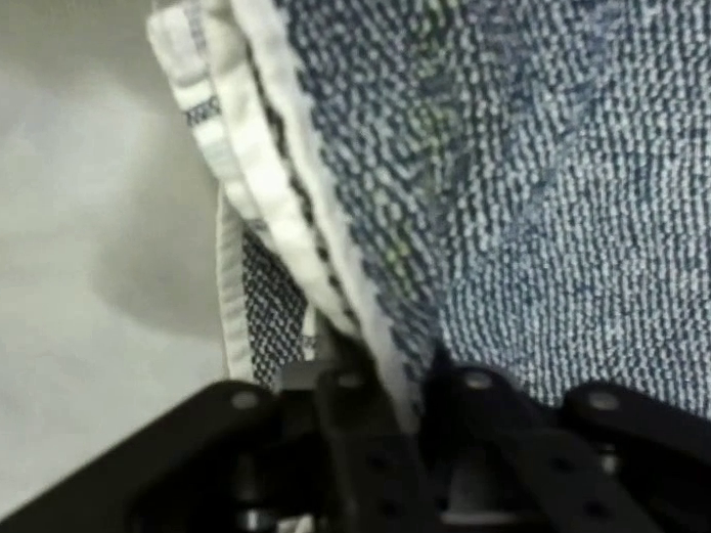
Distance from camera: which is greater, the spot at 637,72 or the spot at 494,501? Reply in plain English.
Between the spot at 637,72 and the spot at 494,501, the one lying at greater depth is the spot at 637,72.

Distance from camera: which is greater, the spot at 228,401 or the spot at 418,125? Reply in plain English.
Between the spot at 228,401 and the spot at 418,125, the one lying at greater depth is the spot at 418,125.

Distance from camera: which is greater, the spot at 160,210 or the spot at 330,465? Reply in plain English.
Between the spot at 160,210 and the spot at 330,465, the one lying at greater depth is the spot at 160,210.

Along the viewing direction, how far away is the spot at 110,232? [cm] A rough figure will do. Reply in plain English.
The spot at 110,232 has a depth from the camera of 21 centimetres.

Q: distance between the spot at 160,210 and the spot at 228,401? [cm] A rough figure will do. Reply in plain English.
The 3D distance between the spot at 160,210 and the spot at 228,401 comes to 11 centimetres.

